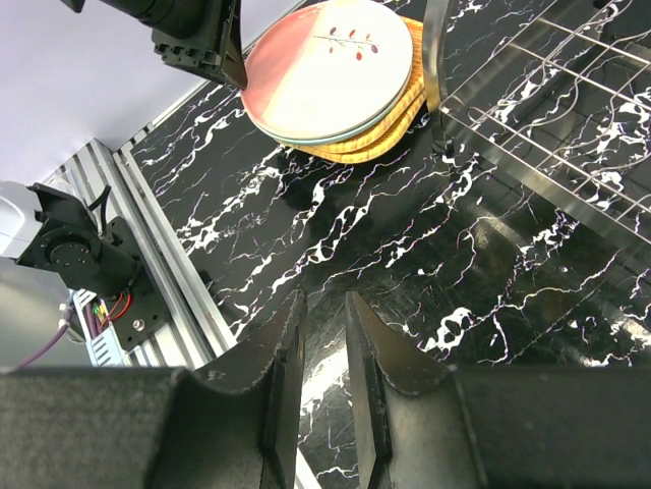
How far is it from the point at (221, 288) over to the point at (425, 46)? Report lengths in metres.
Straight line: 0.330 m.
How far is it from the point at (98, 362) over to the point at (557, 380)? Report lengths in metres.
Straight line: 0.558 m.
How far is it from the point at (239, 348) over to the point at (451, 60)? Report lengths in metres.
Straight line: 0.504 m.
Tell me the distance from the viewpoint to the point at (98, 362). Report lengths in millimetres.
Approximately 483 mm.
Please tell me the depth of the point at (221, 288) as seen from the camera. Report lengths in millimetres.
469 mm or so.
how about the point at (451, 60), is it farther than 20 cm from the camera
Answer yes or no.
Yes
